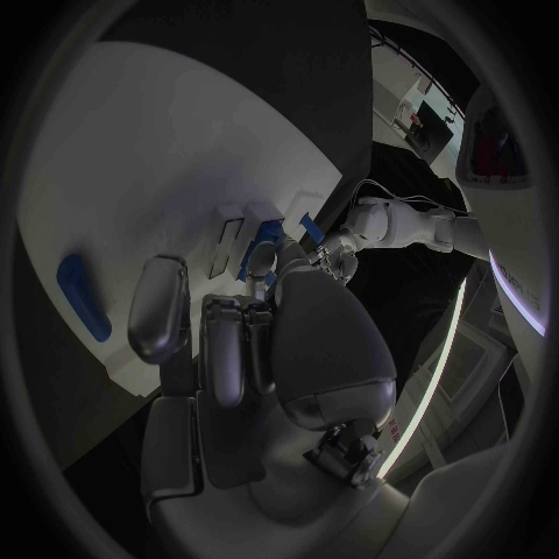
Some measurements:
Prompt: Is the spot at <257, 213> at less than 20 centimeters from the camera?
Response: yes

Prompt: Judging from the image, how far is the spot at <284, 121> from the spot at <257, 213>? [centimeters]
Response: They're about 6.3 centimeters apart.

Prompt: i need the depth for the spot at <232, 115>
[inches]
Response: Roughly 2.5 inches from the viewpoint.

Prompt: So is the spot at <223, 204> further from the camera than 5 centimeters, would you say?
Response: yes

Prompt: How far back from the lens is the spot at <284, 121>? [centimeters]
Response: Looks like 9.1 centimeters.

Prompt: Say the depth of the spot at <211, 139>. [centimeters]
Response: I'd say 6.5 centimeters.

